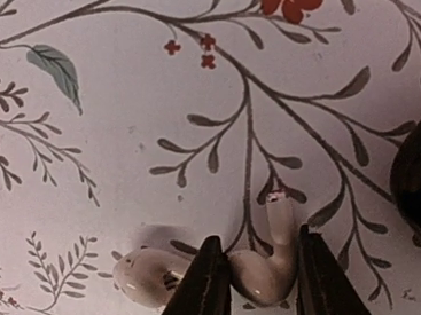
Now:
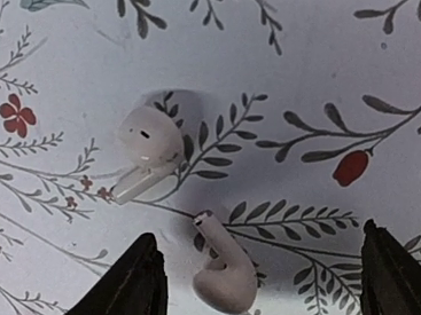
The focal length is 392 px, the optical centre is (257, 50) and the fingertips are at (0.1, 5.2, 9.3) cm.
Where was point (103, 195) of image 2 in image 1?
[12, 302]
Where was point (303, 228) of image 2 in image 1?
out of view
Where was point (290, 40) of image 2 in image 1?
[104, 195]
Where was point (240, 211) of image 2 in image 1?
out of view
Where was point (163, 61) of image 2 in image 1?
[25, 208]
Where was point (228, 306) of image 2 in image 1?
out of view
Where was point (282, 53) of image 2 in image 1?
[100, 205]
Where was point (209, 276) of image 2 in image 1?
out of view
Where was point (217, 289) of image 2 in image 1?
out of view
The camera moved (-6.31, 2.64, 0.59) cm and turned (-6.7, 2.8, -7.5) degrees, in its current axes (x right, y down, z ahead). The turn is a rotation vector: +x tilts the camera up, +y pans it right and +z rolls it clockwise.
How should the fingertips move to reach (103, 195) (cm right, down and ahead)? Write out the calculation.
In image 1: (12, 302)
Lens distortion: too large to triangulate
Depth ≈ 10.5 cm
Right of the camera ≈ -4.6 cm
Down from the camera ≈ 4.3 cm
Offset = (right, down, depth) − fingertips = (-4.6, 4.3, 10.5) − (0.1, 5.2, 9.3) = (-4.7, -0.9, 1.2) cm
Would the fingertips close on that exact spot? maybe
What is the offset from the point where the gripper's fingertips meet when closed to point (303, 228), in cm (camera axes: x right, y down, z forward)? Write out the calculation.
In image 1: out of view, so can't triangulate
Depth ≈ 10.1 cm
Right of the camera ≈ 1.3 cm
Down from the camera ≈ 5.0 cm
Offset = (right, down, depth) − fingertips = (1.3, 5.0, 10.1) − (0.1, 5.2, 9.3) = (1.2, -0.2, 0.8) cm
Would the fingertips close on that exact spot? maybe
